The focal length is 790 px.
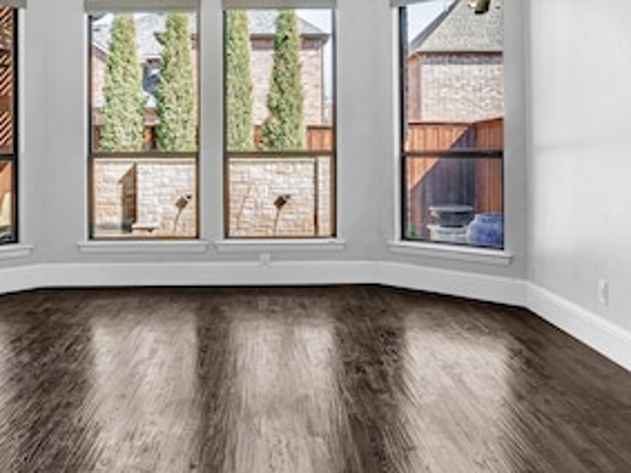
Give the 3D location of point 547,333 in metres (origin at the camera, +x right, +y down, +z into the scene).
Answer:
(1.35, 0.55, 4.79)

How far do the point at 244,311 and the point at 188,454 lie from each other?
2520 millimetres

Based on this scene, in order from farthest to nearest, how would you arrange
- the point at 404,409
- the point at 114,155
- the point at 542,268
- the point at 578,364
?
the point at 114,155, the point at 542,268, the point at 578,364, the point at 404,409

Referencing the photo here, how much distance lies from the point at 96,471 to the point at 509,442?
57.9 inches

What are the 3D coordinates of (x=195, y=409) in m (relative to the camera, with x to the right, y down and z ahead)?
(-0.51, 0.71, 3.36)

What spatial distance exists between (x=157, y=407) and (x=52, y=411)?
43 centimetres

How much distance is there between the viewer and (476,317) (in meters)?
5.19

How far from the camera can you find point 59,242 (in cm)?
614

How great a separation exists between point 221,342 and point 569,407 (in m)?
1.92

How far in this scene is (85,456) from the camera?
2.81 meters

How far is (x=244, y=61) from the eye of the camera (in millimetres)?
6161

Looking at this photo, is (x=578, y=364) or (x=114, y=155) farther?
(x=114, y=155)

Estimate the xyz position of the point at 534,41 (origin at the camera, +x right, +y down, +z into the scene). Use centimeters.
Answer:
(144, -129, 519)

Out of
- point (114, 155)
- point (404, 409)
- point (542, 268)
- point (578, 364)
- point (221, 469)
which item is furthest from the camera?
point (114, 155)

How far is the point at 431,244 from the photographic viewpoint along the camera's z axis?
6.03 meters

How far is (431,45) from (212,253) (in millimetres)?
2345

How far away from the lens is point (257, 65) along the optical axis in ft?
20.4

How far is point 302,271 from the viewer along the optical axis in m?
6.29

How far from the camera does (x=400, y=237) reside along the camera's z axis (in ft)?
20.3

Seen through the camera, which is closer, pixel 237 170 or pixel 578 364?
pixel 578 364

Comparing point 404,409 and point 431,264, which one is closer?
point 404,409

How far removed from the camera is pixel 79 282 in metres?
6.18

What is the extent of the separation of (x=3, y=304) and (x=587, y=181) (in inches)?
155
